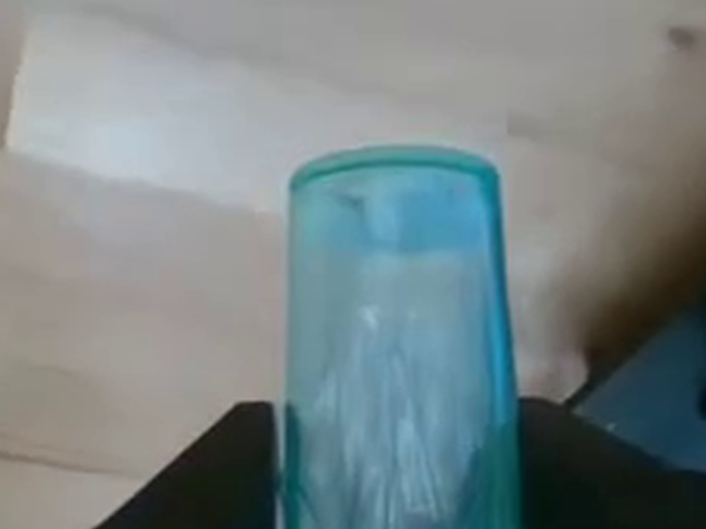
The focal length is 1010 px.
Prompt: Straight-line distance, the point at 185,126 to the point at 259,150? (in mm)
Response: 18mm.

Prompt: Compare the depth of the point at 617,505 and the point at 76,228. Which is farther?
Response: The point at 76,228.

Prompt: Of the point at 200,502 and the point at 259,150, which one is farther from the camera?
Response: The point at 259,150.

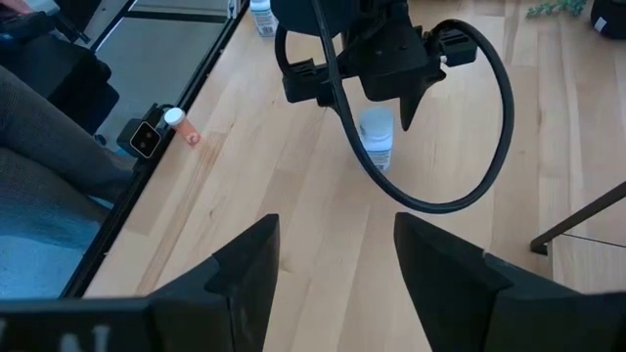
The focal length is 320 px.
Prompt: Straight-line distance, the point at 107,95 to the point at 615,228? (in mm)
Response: 1387mm.

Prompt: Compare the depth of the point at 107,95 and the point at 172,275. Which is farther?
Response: The point at 107,95.

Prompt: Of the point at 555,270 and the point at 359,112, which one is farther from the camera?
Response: The point at 359,112.

